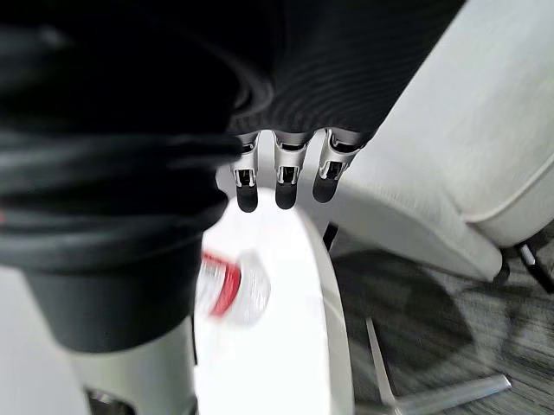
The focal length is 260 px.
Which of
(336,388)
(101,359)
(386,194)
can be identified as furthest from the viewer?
(386,194)

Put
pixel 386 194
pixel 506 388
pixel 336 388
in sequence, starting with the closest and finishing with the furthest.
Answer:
pixel 336 388 → pixel 386 194 → pixel 506 388

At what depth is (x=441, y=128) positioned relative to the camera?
1.118 feet

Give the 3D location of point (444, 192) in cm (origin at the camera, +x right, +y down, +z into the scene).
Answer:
(22.7, -3.4, 34.1)

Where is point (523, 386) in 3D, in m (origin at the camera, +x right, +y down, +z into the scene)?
(0.468, 0.311, 0.469)

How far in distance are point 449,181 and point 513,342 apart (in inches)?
16.52

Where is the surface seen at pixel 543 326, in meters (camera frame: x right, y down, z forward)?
(0.514, 0.203, 0.480)

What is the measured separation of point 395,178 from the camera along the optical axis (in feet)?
1.059

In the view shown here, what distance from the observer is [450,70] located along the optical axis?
0.356m

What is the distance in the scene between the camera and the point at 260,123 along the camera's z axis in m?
0.072

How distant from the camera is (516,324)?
1.687ft

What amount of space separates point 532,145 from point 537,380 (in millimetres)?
447

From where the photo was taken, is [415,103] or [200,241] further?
[415,103]

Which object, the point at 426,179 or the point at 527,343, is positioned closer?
the point at 426,179

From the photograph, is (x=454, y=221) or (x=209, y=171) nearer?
(x=209, y=171)

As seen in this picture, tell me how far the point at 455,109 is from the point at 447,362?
548 millimetres

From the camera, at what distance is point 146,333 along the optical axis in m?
0.061

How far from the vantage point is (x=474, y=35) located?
343mm

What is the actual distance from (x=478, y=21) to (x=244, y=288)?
18.46 inches

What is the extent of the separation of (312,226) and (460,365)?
21.44 inches

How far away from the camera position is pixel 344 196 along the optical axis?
13.93 inches

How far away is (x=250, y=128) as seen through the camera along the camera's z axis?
73mm
